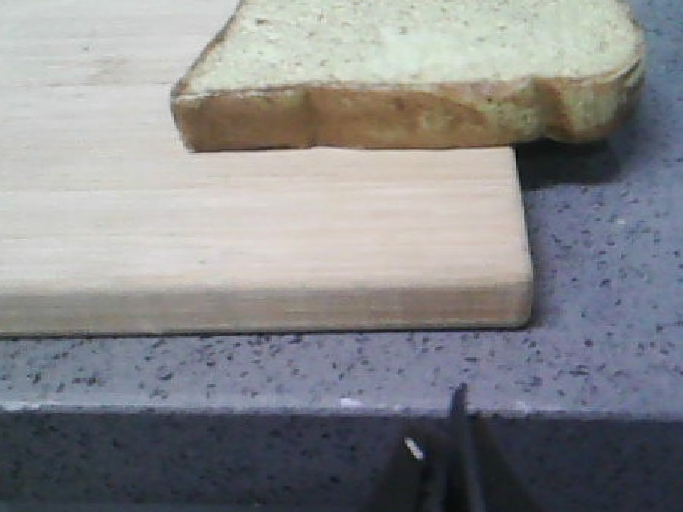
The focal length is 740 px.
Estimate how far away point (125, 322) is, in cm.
18.4
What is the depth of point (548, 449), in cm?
17.0
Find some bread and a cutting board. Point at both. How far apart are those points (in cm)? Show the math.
Bread: at (433, 57), depth: about 22.8 cm
Cutting board: at (96, 227), depth: about 19.6 cm
Difference across the image: about 10.4 cm
Depth difference = 22.8 - 19.6 = 3.2 cm
Total distance = sqrt(difference across the image^2 + depth difference^2) = sqrt(10.4^2 + 3.2^2) = 10.9 cm
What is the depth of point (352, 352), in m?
0.18
